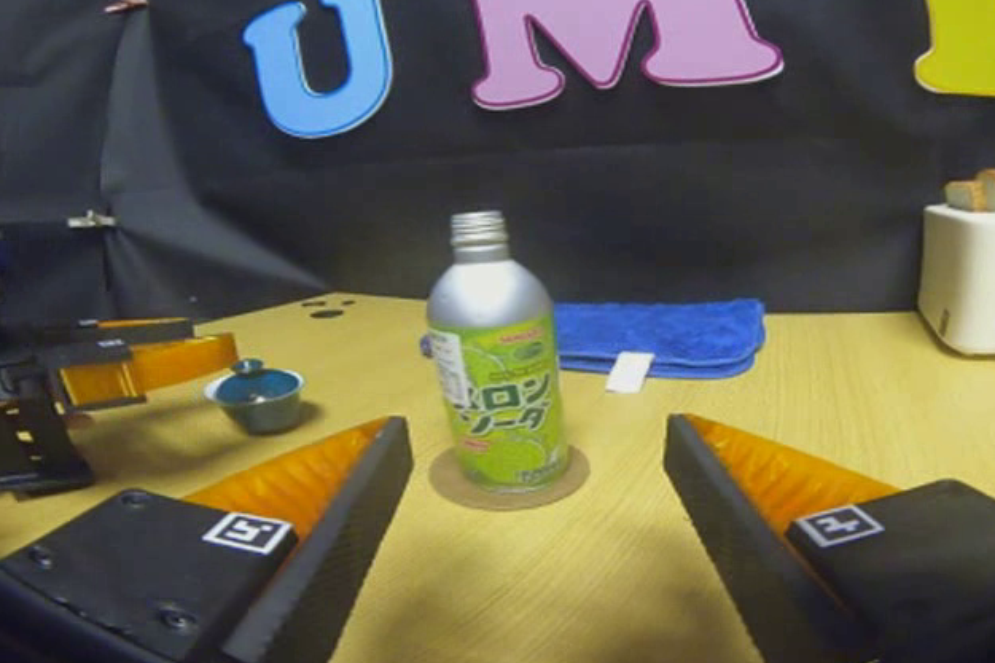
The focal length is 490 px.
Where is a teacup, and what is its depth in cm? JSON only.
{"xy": [258, 394], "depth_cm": 31.5}
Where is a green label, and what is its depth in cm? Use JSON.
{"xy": [494, 372], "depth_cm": 22.0}
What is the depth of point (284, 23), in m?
0.574
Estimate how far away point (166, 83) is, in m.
0.652
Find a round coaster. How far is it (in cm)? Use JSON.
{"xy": [513, 499], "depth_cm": 23.9}
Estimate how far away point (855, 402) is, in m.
0.283
